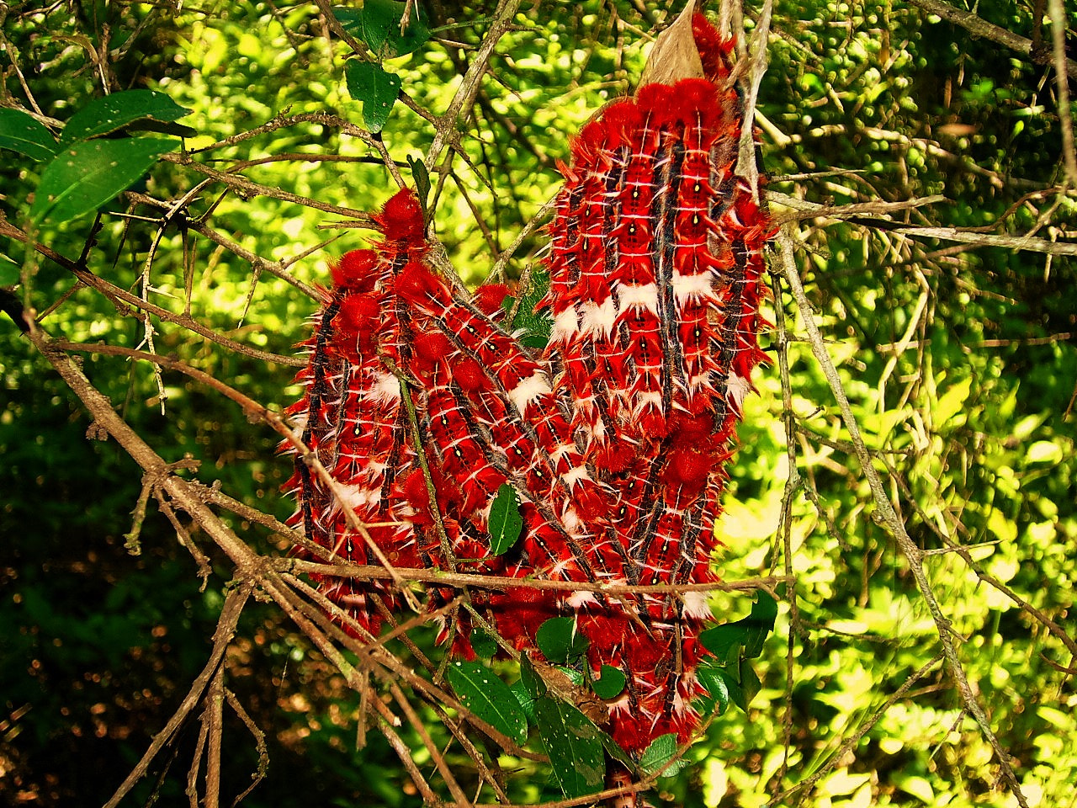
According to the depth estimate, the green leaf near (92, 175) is 6.8 inches from the camera.
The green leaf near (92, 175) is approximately 0.5 inches in width.
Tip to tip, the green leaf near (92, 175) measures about 1.1 inches.
